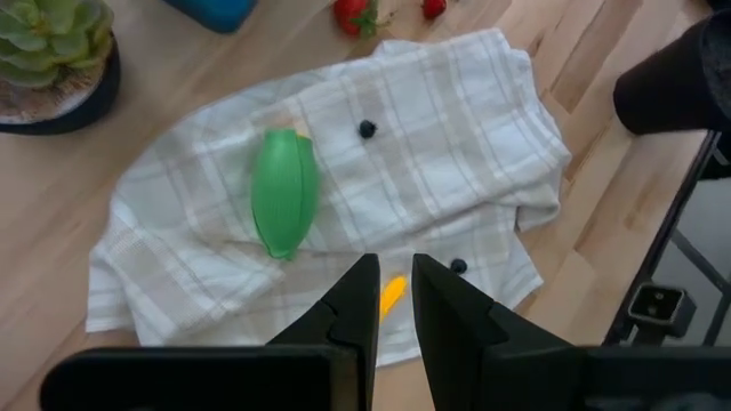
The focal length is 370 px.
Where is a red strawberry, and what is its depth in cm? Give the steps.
Pixel: (354, 23)
Endpoints: (336, 18), (376, 18)
Apparent size = 376 - 336 = 40 px
True size ~ 3.5 cm
Distance from the camera = focal length * true size / apparent size = 370 * 3.5 / 40 = 32.4 cm
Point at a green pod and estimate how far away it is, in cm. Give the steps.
Pixel: (286, 178)
Endpoints: (284, 129), (284, 258)
Apparent size = 258 - 129 = 129 px
True size ~ 8.9 cm
Distance from the camera = focal length * true size / apparent size = 370 * 8.9 / 129 = 25.5 cm
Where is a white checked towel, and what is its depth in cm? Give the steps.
Pixel: (432, 187)
Endpoints: (108, 224), (568, 156)
Apparent size = sqrt((568 - 108)**2 + (224 - 156)**2) = 465 px
True size ~ 38.3 cm
Distance from the camera = focal length * true size / apparent size = 370 * 38.3 / 465 = 30.5 cm
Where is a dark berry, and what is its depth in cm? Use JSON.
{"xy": [367, 129], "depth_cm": 30.1}
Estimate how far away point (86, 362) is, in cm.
3.4
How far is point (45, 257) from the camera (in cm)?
24.5
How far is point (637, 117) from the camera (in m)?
0.42
